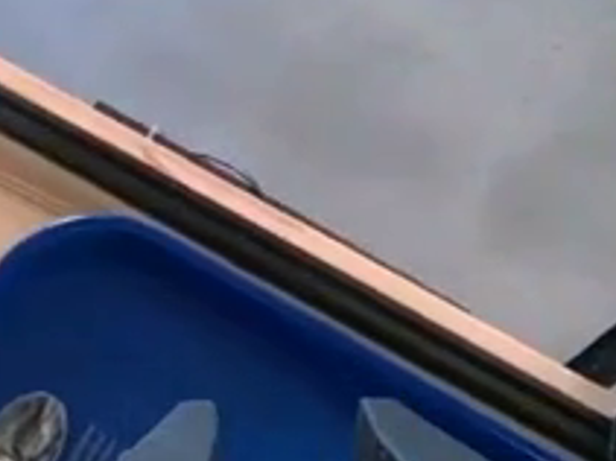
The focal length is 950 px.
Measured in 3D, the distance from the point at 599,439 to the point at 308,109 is 1.21 m.
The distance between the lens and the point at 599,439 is 0.51 m.
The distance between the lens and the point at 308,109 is 1.67 m.
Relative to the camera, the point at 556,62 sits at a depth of 1.81 m.
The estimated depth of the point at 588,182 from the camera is 1.69 m.
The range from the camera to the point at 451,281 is 1.55 m.
